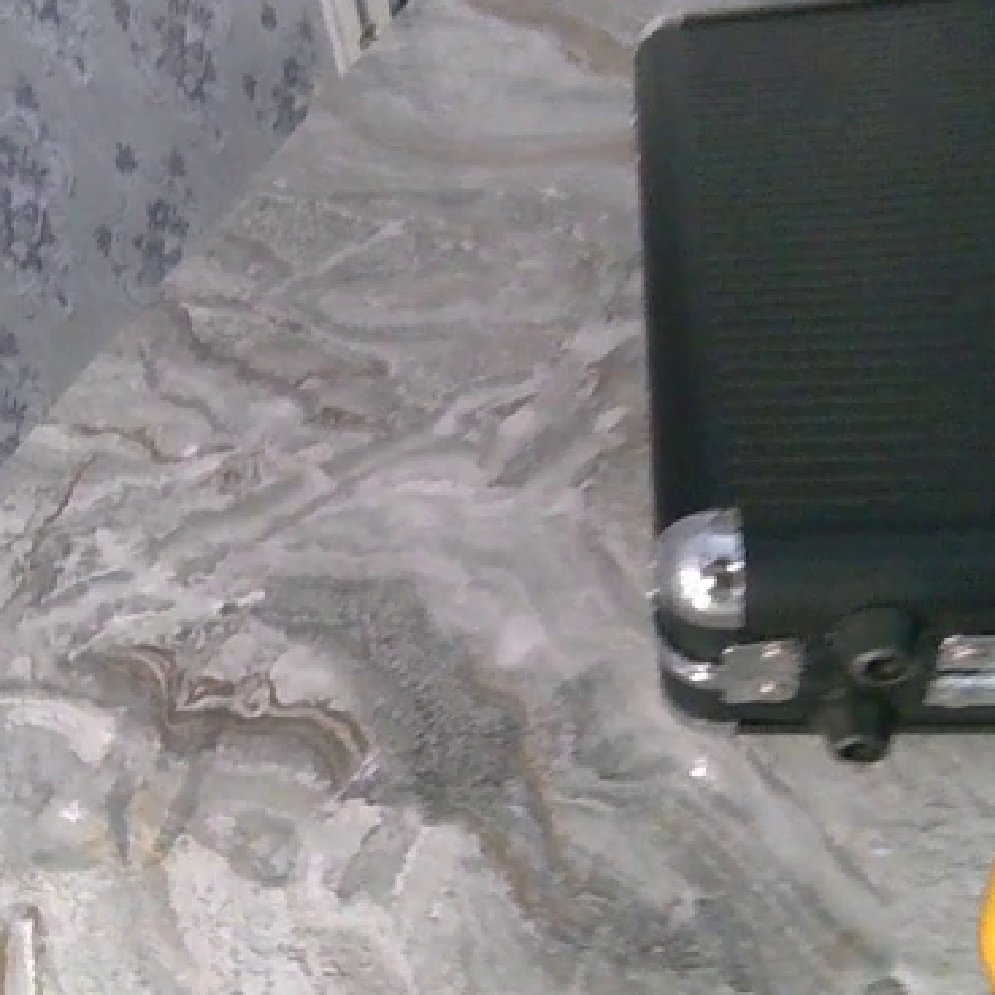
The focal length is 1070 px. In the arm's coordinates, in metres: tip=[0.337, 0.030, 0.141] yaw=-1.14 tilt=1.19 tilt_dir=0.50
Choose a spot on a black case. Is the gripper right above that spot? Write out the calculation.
Black case: pixel (955, 317)
Going straight down, the gripper lands: below the image
Gap right in the image ≈ 0.095 m
Gap up in the image ≈ 0.132 m
Image right, in the arm's axes = (cos(yaw), sin(yaw)) = (cos(-1.14), sin(-1.14)) = (0.418, -0.909)
Image up, in the arm's axes = (-sin(yaw), cos(yaw)) = (0.909, 0.418)
Move = gap right × image right + gap up × image up = 0.095 × (0.418, -0.909) + 0.132 × (0.909, 0.418) = (0.160, -0.031) m
New position = tip + move = (0.337, 0.030) + (0.160, -0.031) = (0.497, -0.001) m
Length of the move = √(0.160² + (-0.031)²) = 0.163 m
Lined up (within 0.02 m)? 0.163 ≥ 0.02, so no
